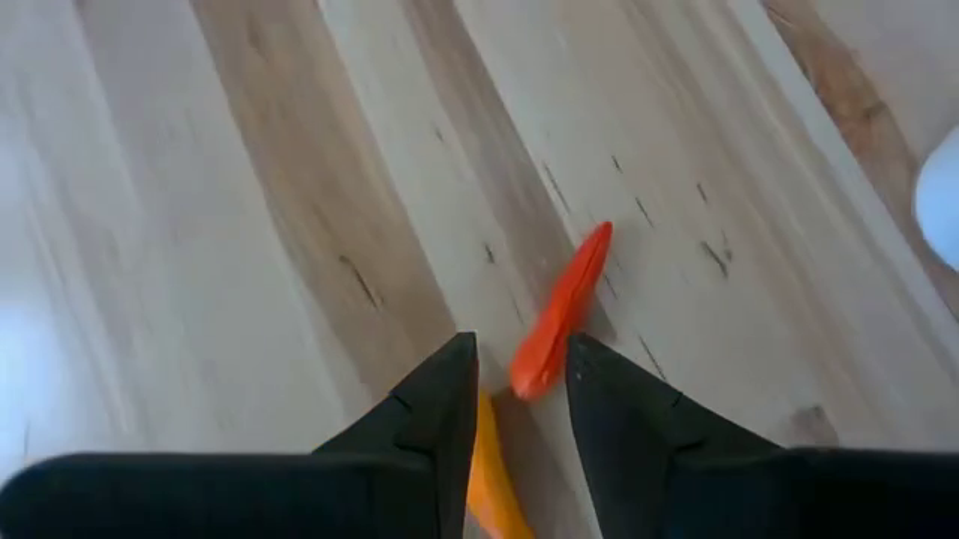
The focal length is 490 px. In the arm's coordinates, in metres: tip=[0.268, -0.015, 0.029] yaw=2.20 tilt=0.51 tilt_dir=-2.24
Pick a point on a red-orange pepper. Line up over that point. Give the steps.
Red-orange pepper: at (562, 307)
Going straight down, the gripper lands at: (534, 355)
Offset right in the image ~ 0.009 m
Offset up in the image ~ 0.014 m
Image right, in the arm's axes = (cos(yaw), sin(yaw)) = (cos(2.20), sin(2.20)) = (-0.589, 0.808)
Image up, in the arm's axes = (-sin(yaw), cos(yaw)) = (-0.808, -0.589)
Move = offset right * image right + offset up * image up = 0.009 * (-0.589, 0.808) + 0.014 * (-0.808, -0.589) = (-0.017, -0.001) m
New position = tip + move = (0.268, -0.015) + (-0.017, -0.001) = (0.251, -0.016) m
Length of the move = sqrt((-0.017)**2 + (-0.001)**2) = 0.017 m
Lined up before moving (within 0.02 m)? 0.017 < 0.02, so yes
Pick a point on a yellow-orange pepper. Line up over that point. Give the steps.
Yellow-orange pepper: at (487, 472)
Going straight down, the gripper lands at: (534, 355)
Offset right in the image ~ -0.013 m
Offset up in the image ~ -0.033 m
Image right, in the arm's axes = (cos(yaw), sin(yaw)) = (cos(2.20), sin(2.20)) = (-0.589, 0.808)
Image up, in the arm's axes = (-sin(yaw), cos(yaw)) = (-0.808, -0.589)
Move = offset right * image right + offset up * image up = -0.013 * (-0.589, 0.808) + (-0.033) * (-0.808, -0.589) = (0.034, 0.009) m
New position = tip + move = (0.268, -0.015) + (0.034, 0.009) = (0.302, -0.006) m
Length of the move = sqrt(0.034**2 + 0.009**2) = 0.035 m
Lined up before moving (within 0.02 m)? 0.035 >= 0.02, so no
